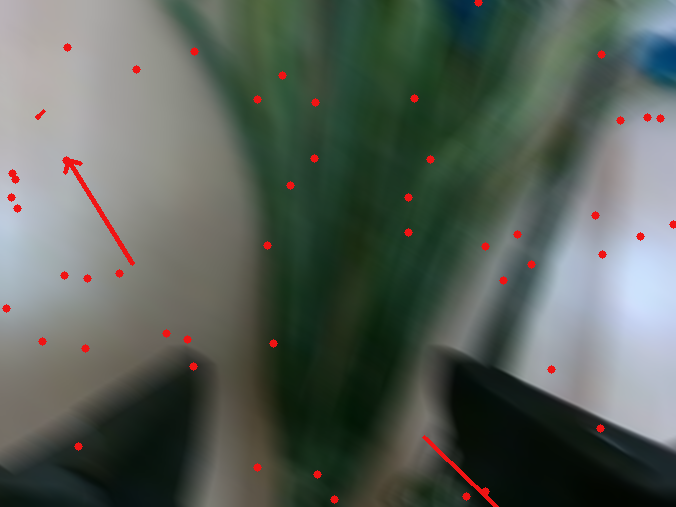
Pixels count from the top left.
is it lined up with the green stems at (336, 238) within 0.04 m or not Yes.
